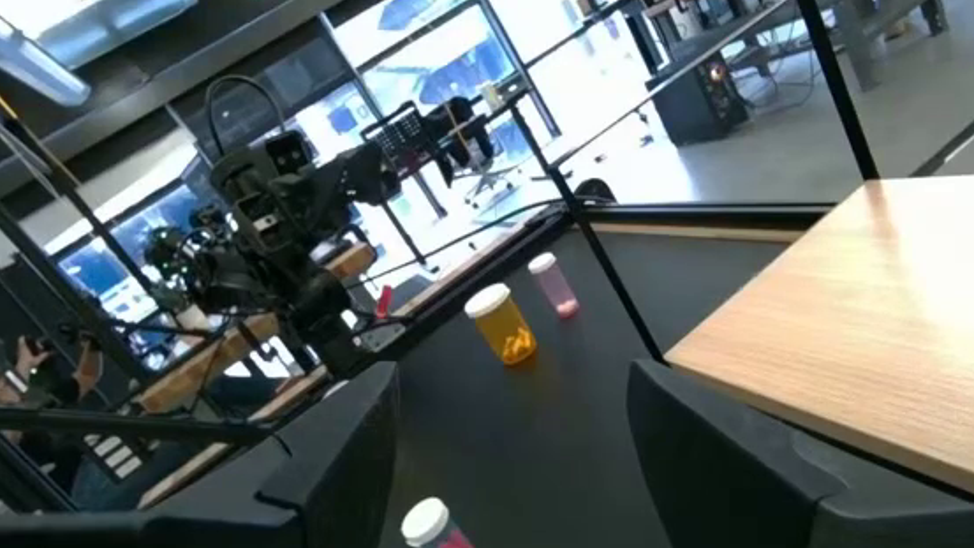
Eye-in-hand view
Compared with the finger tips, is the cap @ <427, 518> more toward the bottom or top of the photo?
bottom
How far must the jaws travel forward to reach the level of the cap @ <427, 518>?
approx. 15.1 cm
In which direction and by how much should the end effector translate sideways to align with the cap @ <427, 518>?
left 3.5 cm
